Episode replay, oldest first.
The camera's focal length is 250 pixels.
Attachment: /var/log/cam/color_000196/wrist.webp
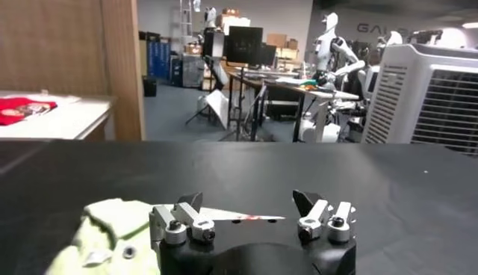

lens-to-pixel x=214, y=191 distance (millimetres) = 448
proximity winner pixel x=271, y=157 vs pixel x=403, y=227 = pixel x=403, y=227
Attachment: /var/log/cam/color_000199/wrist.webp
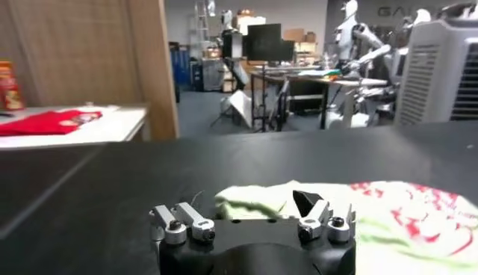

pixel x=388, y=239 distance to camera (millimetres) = 268
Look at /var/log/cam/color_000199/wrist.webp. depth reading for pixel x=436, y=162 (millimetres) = 519
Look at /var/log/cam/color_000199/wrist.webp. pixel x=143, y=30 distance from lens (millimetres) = 1149
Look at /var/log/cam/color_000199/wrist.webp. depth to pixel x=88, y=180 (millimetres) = 476
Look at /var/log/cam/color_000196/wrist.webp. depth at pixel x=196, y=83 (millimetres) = 6322
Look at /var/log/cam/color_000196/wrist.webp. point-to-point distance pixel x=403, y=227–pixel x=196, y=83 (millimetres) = 6279
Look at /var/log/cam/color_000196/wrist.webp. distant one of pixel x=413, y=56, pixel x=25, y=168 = pixel x=413, y=56
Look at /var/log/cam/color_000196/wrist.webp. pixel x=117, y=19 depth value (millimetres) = 1011
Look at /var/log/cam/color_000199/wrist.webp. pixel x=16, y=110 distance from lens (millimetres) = 1080
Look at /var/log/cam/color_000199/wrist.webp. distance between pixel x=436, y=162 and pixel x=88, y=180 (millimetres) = 719
